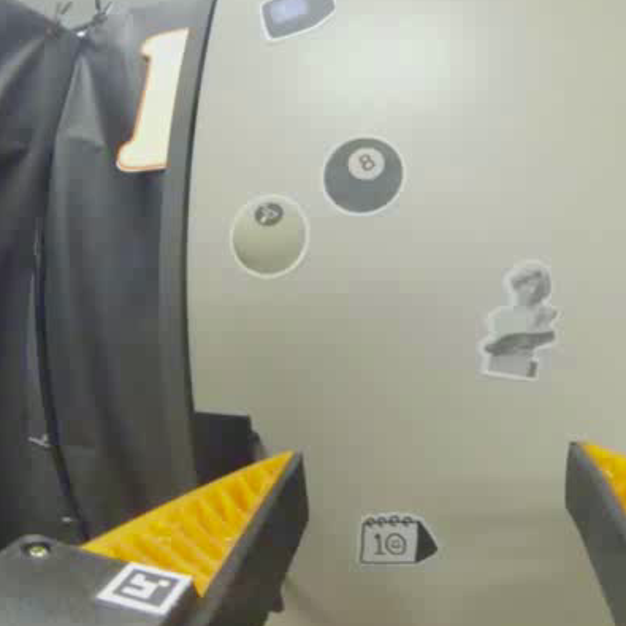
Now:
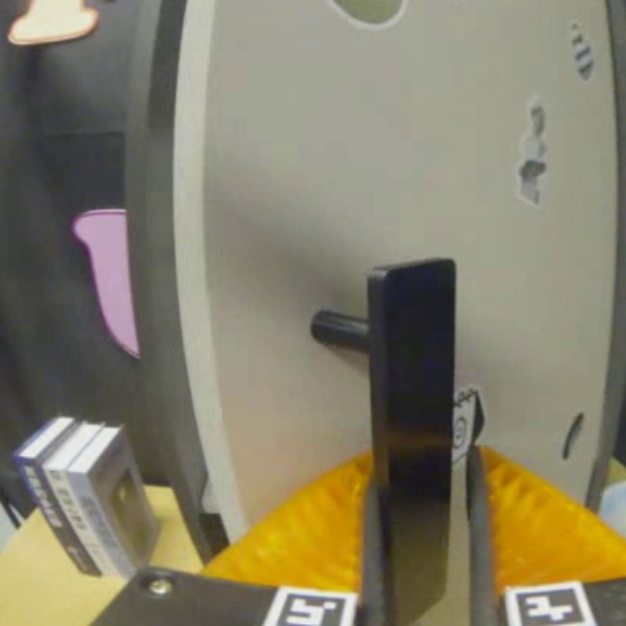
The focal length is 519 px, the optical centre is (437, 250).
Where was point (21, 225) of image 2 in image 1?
[141, 357]
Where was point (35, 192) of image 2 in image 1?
[150, 314]
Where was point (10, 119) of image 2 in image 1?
[127, 249]
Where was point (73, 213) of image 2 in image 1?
hidden
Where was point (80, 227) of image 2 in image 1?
hidden
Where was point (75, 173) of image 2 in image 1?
hidden
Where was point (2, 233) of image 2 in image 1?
[119, 348]
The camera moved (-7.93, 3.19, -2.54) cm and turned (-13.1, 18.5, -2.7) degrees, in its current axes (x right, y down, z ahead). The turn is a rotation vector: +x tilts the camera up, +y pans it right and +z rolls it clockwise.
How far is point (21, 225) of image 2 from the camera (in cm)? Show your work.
In image 1: (141, 357)
Lens distortion: too large to triangulate
Depth by eye ≈ 52.0 cm
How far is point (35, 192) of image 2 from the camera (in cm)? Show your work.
In image 1: (150, 314)
Lens distortion: too large to triangulate
Depth by eye ≈ 52.3 cm
